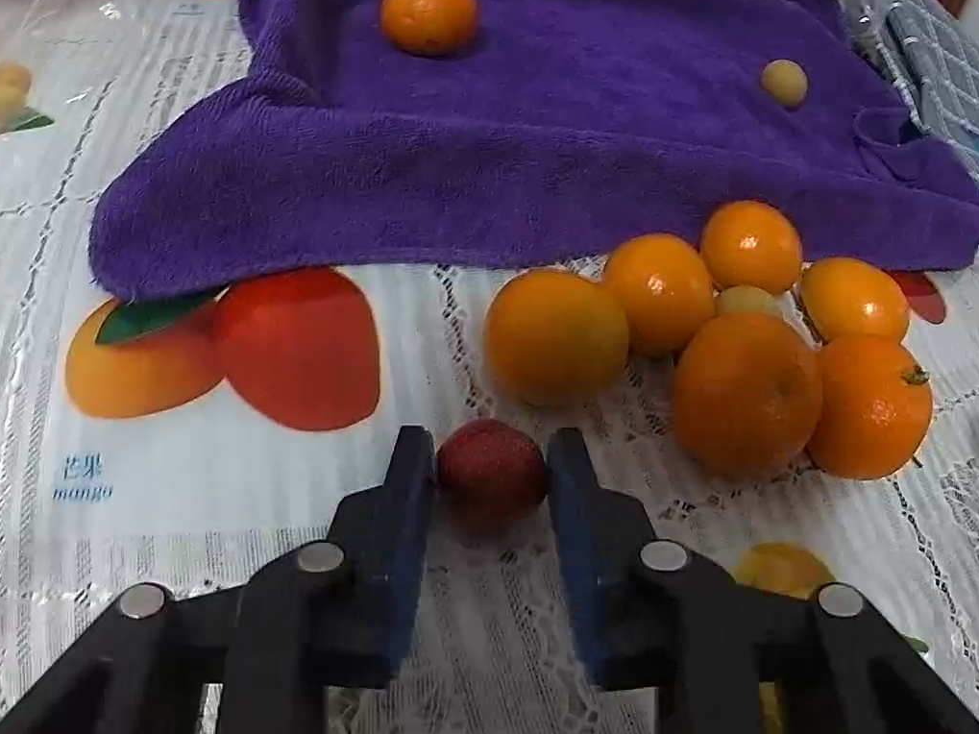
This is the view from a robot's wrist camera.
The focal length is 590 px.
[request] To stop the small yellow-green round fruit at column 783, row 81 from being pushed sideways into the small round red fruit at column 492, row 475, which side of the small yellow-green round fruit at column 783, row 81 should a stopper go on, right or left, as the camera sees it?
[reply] Left
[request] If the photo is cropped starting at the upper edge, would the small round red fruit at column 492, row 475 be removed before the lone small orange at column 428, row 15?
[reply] No
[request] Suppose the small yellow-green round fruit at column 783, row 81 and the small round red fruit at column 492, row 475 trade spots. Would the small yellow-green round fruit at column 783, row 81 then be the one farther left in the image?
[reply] Yes
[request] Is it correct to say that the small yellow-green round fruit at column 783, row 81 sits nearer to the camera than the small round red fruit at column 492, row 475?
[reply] No
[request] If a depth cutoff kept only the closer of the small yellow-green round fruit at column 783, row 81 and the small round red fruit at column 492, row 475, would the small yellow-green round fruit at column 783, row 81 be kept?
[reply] No
